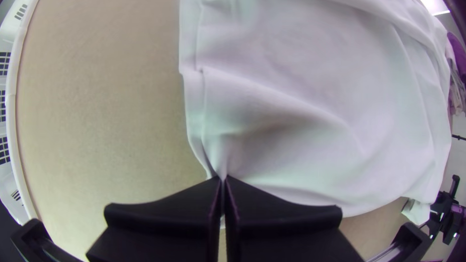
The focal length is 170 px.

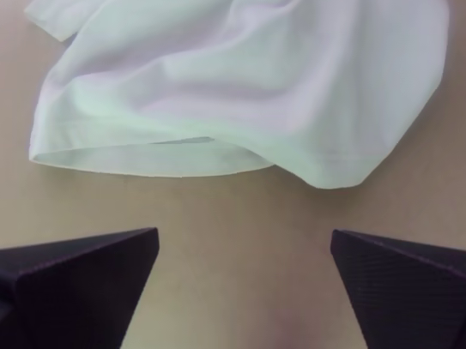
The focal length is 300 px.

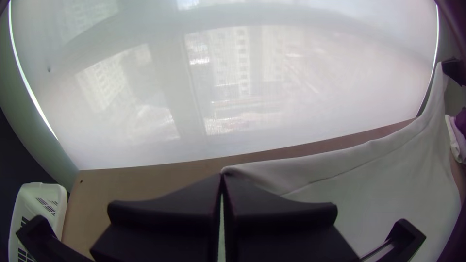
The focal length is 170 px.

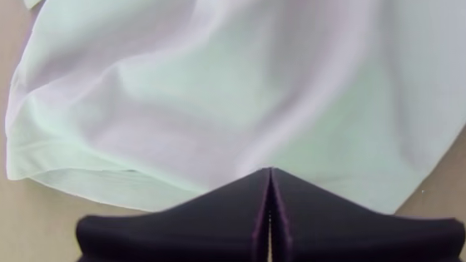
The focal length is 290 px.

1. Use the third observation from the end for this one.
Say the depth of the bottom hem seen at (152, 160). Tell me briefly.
The bottom hem seen at (152, 160) sits about 9.5 inches away.
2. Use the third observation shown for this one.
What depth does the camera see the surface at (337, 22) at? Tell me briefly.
Somewhere near 10.6 inches.
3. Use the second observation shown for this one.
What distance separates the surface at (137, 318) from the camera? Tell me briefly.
Approximately 9.0 inches.
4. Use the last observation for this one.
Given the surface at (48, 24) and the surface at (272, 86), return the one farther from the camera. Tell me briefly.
Probably the surface at (48, 24).
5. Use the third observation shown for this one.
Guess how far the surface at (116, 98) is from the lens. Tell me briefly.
I'd estimate 14.6 inches.
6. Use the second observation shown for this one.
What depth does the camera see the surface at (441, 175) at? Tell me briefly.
Around 8.9 inches.
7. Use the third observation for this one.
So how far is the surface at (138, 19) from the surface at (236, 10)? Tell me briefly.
Just about 7.8 inches.
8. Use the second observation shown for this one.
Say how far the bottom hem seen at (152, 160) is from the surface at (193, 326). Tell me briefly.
Looks like 5.7 inches.
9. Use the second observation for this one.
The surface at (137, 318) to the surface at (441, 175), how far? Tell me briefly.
Best guess: 11.9 inches.
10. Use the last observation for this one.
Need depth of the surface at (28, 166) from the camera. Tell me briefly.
About 7.6 inches from the camera.
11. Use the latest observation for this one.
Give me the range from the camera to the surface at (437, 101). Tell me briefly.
Its depth is about 5.5 inches.
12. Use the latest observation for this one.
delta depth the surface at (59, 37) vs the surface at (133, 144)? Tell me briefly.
About 1.0 inches further away.
